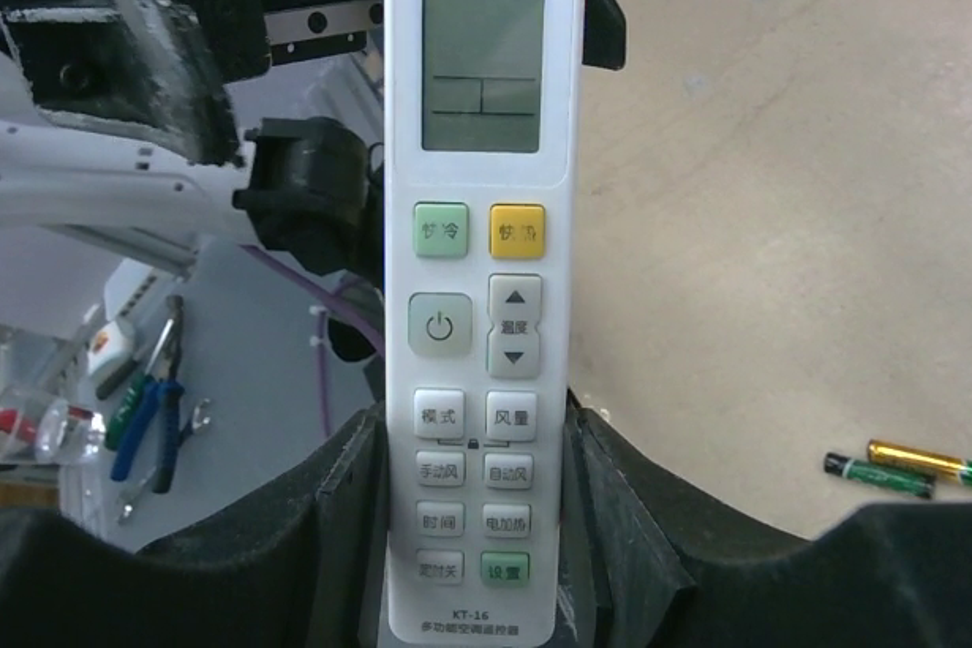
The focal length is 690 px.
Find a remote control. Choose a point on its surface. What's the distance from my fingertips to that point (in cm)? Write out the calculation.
Where the fingertips would meet: at (478, 399), depth ~ 14.8 cm
Remote control: at (484, 206), depth ~ 12.5 cm
Forward = object depth - fingertip depth = 12.5 - 14.8 = -2.3 cm
Right of the fingertips ~ 0.1 cm
Down from the fingertips ~ -3.9 cm
Straight-line distance = sqrt(forward**2 + right**2 + down**2) = sqrt((-2.3)**2 + 0.1**2 + (-3.9)**2) = 4.5 cm
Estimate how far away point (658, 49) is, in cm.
46.1
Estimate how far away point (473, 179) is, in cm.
12.4
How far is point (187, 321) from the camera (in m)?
0.736
